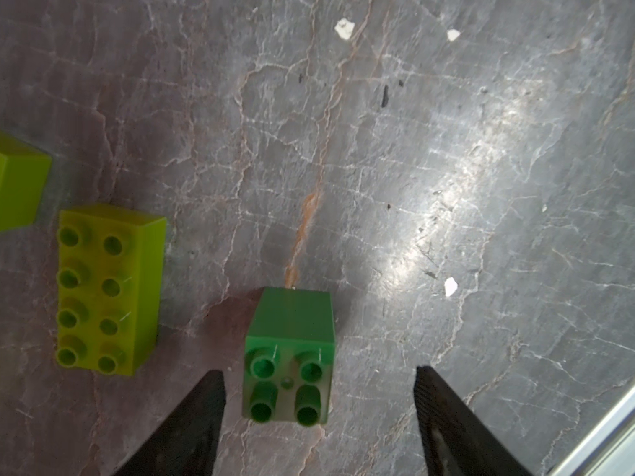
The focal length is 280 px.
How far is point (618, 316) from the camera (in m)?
0.14
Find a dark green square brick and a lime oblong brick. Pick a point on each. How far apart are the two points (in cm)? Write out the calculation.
Dark green square brick: pixel (288, 356), depth ~ 9.8 cm
Lime oblong brick: pixel (107, 286), depth ~ 11.0 cm
Difference in the image plane ~ 7.5 cm
Depth difference = 11.0 - 9.8 = 1.2 cm
Distance = sqrt(difference in the image plane**2 + depth difference**2) = sqrt(7.5**2 + 1.2**2) = 7.6 cm
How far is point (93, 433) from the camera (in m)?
0.15
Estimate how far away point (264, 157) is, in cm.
12.2
